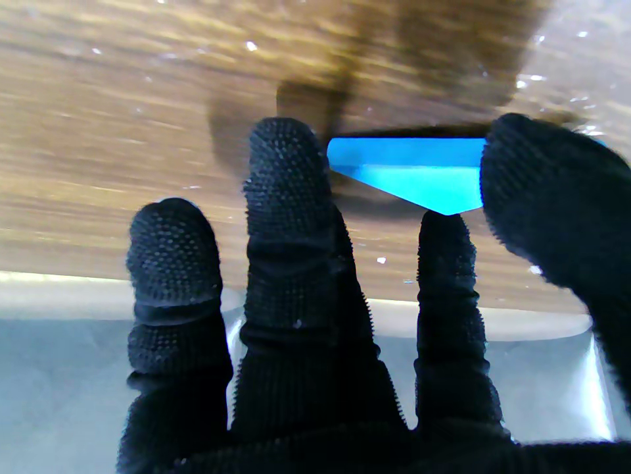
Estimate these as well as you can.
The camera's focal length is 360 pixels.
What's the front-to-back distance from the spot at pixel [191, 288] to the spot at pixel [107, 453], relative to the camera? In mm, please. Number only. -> 185
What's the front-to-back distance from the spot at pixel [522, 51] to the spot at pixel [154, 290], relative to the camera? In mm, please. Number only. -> 29
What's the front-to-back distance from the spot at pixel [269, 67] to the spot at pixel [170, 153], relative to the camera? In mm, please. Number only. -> 32
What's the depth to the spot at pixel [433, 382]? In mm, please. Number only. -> 123
